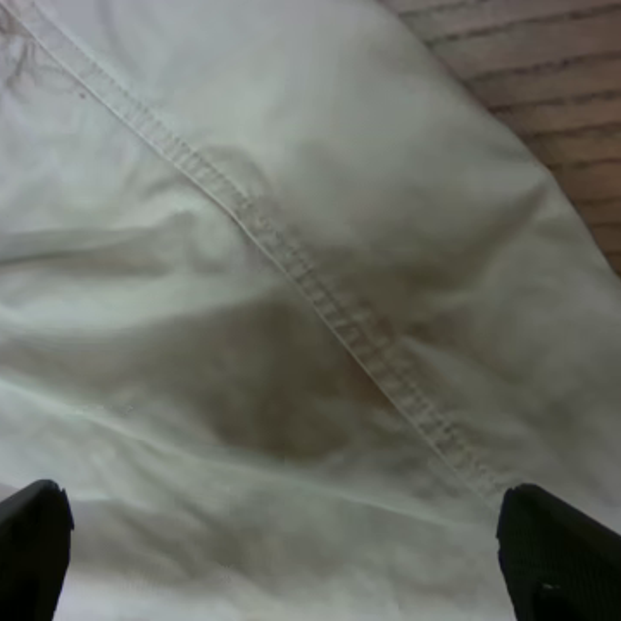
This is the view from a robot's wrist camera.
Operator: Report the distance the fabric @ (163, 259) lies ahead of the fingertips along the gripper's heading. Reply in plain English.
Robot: The approach-axis offset between the TCP and the fabric @ (163, 259) is 11.4 centimeters.
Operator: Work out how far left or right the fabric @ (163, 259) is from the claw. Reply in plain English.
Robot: Centering the tool tip on the fabric @ (163, 259) calls for a sideways translation of 4.3 centimeters to the left.
